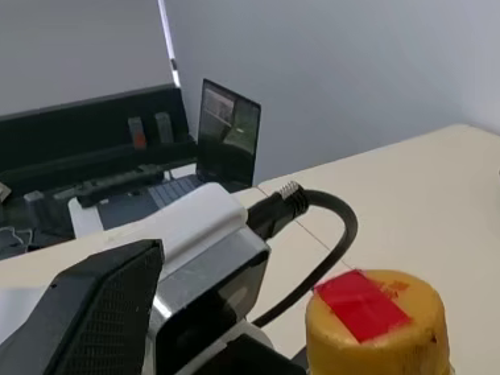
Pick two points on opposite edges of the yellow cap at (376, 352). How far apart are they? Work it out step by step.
Actual size ≈ 2.6 cm
Edge pixels: (308, 361), (447, 344)
Size in the image = √((447 − 308)² + (361 − 344)²) = 140 px
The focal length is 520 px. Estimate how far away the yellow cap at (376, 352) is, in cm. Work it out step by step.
Distance = focal length × actual size ÷ size in the image = 520 × 2.6 ÷ 140 = 9.7 cm
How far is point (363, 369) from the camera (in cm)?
8.9
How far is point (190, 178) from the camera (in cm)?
103.2
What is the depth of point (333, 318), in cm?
9.3
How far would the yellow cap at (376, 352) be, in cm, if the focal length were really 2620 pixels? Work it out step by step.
Distance = focal length × actual size ÷ size in the image = 2620 × 2.6 ÷ 140 = 48.7 cm
